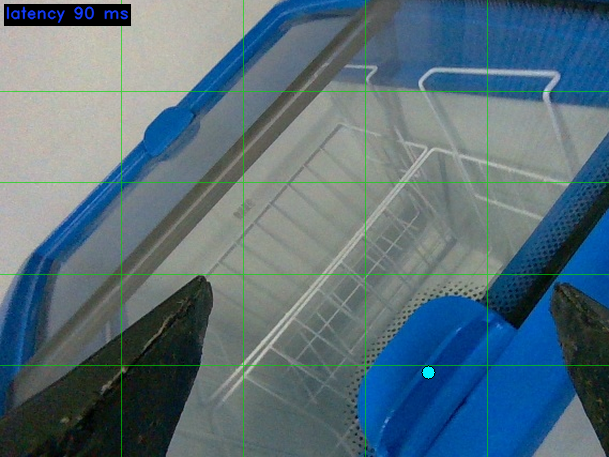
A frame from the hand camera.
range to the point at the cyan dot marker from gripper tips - 8.3 centimeters.
